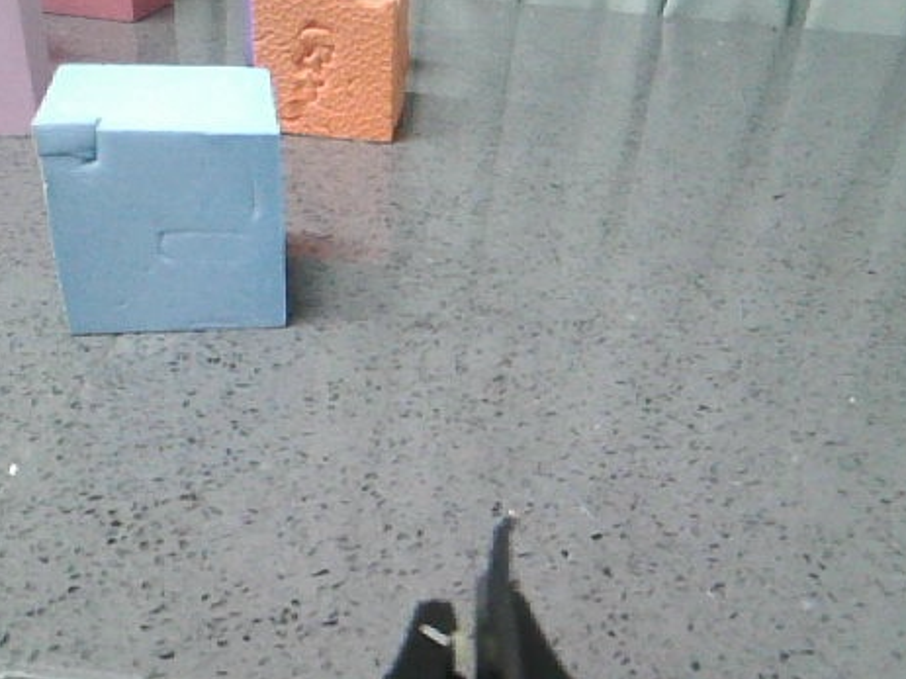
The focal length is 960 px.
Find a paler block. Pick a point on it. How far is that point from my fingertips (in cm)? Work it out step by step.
Where the fingertips would meet: pixel (480, 672), depth ≈ 11.7 cm
Paler block: pixel (159, 155), depth ≈ 25.3 cm
Forward = object depth - fingertip depth = 25.3 - 11.7 = 13.6 cm
Right of the fingertips ≈ -8.0 cm
Down from the fingertips ≈ -9.8 cm
Straight-line distance = sqrt(forward^2 + right^2 + down^2) = sqrt(13.6^2 + (-8.0)^2 + (-9.8)^2) = 18.6 cm
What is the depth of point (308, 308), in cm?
29.9
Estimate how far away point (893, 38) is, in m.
0.68
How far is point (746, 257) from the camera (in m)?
0.35
